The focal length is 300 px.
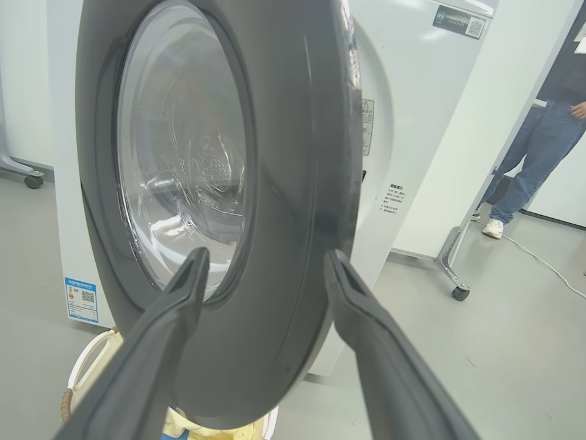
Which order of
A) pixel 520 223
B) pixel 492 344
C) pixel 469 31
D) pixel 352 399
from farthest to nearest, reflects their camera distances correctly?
pixel 520 223, pixel 492 344, pixel 352 399, pixel 469 31

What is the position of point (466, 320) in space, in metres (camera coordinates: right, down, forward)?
(0.646, 0.376, 1.144)

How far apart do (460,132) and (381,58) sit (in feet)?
2.94

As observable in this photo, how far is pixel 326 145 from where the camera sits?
12.1cm

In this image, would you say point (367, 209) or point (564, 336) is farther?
point (564, 336)

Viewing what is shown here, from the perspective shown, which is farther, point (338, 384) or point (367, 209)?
point (338, 384)

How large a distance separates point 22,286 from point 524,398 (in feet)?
4.59

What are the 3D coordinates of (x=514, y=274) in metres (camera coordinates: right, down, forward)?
(1.226, 0.302, 1.726)

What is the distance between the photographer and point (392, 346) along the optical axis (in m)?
0.07

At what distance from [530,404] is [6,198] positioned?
6.174 ft

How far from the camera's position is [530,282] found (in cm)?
169.0

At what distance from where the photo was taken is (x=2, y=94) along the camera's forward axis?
3.426 feet

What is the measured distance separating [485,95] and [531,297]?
1.02m

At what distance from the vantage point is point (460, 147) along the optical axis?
1192 millimetres

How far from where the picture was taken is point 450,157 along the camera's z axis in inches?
47.46

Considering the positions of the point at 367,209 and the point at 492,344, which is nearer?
the point at 367,209

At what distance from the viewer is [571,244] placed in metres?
2.75

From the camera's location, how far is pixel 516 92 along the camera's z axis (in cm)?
111.8

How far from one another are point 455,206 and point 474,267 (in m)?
0.54

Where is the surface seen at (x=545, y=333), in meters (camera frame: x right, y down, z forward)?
(0.995, 0.450, 1.208)

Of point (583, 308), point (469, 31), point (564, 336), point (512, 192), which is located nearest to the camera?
point (469, 31)

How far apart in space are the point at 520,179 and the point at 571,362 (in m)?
1.50

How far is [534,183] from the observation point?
85.00 inches
